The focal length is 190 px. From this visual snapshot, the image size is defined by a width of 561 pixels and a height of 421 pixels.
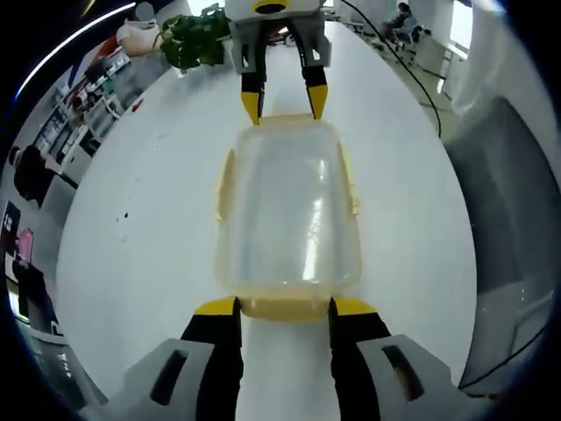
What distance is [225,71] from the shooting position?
46.9cm

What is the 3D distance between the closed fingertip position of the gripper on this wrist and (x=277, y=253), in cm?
6.9

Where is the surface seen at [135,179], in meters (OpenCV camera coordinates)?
(-0.326, -0.070, 0.303)

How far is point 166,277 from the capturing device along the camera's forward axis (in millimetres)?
205

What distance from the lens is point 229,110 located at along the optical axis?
33.9 centimetres

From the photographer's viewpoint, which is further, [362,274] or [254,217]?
[254,217]

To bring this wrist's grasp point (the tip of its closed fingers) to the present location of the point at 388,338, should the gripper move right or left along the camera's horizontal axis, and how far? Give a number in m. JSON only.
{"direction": "right", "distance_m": 0.044}

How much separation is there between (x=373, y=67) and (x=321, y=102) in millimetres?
435

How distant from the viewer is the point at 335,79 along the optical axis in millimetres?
351

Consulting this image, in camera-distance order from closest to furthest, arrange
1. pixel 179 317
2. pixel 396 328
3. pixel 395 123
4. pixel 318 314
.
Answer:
pixel 318 314 < pixel 396 328 < pixel 179 317 < pixel 395 123

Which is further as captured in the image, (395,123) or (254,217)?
(395,123)

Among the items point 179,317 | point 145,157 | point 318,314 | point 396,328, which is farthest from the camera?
point 145,157

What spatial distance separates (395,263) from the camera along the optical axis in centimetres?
17.8

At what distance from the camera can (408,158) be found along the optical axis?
23.3 centimetres

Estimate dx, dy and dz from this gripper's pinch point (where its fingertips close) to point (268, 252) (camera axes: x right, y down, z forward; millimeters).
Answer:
(-15, -7, 70)

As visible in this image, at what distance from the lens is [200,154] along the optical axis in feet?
0.95

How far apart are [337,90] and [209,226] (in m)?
0.36

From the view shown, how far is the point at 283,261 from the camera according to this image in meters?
0.19

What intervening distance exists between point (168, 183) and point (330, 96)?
0.35 m

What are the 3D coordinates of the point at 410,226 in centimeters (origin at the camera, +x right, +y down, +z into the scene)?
(15.5, 1.9, 19.2)

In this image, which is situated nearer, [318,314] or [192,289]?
[318,314]

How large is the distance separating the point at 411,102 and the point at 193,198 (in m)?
0.48

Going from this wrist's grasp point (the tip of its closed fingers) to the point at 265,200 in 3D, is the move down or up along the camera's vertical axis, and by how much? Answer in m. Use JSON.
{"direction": "up", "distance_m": 0.063}

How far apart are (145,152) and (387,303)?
542 mm

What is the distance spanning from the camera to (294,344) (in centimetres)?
15.8

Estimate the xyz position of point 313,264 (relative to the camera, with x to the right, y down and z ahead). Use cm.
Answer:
(2.9, 5.5, 18.6)

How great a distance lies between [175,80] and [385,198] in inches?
35.74
